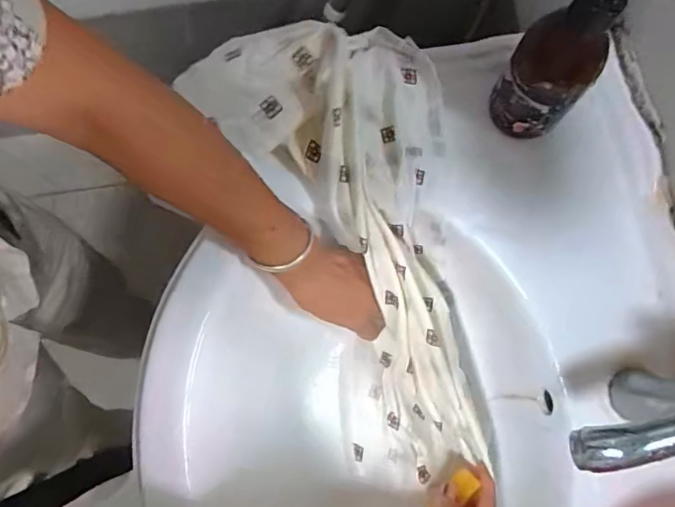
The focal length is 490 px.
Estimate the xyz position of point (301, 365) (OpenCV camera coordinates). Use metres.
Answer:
(-0.038, 0.119, 0.522)

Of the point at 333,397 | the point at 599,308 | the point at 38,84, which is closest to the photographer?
the point at 38,84

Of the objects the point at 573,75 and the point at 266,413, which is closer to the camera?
the point at 573,75

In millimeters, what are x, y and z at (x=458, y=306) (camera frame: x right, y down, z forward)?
(128, 56, 522)

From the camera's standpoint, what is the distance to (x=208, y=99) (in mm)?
402

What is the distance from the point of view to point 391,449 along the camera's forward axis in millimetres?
509

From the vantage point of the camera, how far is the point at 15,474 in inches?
18.05

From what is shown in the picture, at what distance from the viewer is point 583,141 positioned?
1.416ft

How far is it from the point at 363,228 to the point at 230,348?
0.212 metres

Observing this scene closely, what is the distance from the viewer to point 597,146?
1.406ft

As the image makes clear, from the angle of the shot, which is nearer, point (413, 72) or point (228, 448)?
point (413, 72)

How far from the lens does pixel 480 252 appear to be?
0.456 meters

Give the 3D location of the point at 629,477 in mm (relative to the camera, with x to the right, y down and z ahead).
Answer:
(249, 191, 419)

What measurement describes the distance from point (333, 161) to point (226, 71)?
110 mm

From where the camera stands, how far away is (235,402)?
1.724 feet

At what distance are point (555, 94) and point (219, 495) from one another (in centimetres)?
48.2

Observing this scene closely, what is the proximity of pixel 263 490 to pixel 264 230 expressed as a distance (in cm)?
28.6

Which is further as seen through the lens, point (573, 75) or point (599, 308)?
point (599, 308)

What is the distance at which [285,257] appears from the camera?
1.360ft

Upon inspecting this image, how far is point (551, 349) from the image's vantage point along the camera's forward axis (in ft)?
1.420

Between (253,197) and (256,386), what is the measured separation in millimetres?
235

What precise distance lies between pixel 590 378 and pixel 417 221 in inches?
8.06

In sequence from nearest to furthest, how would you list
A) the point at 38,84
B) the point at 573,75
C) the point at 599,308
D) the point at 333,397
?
the point at 38,84
the point at 573,75
the point at 599,308
the point at 333,397
